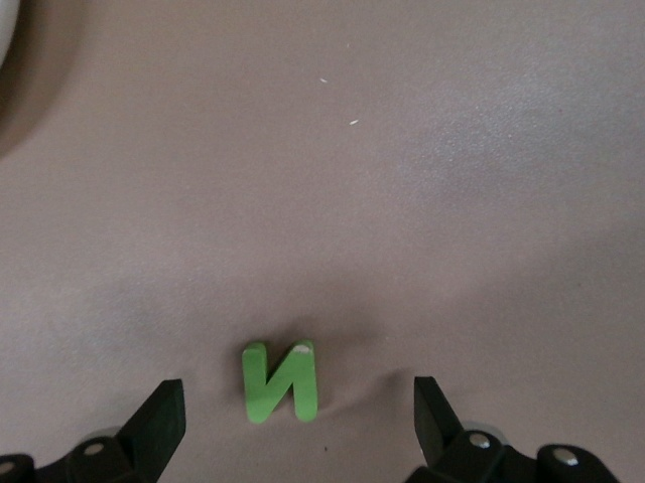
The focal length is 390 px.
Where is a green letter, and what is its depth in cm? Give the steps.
Location: (296, 371)
Endpoints: (245, 383), (316, 380)
Size in the image = √((316 - 245)² + (383 - 380)²) = 71 px
Actual size ≈ 2.9 cm
Distance from the camera = focal length × actual size / size in the image = 390 × 2.9 / 71 = 15.9 cm
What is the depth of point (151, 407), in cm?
12.5
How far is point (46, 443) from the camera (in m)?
0.18
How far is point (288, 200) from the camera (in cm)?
16.6
